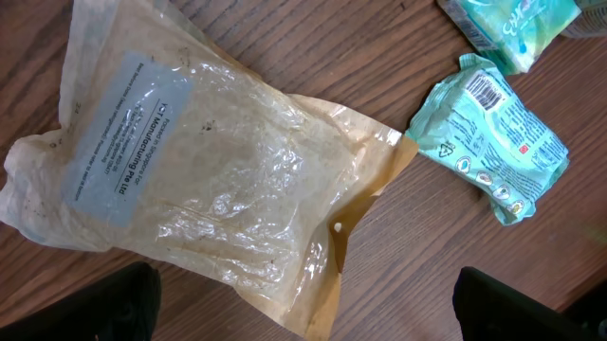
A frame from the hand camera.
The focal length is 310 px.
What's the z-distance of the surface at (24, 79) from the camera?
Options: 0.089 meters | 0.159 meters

0.159 meters

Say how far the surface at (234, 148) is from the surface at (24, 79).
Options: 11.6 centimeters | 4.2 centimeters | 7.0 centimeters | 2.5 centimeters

11.6 centimeters

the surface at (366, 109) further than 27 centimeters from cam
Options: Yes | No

No

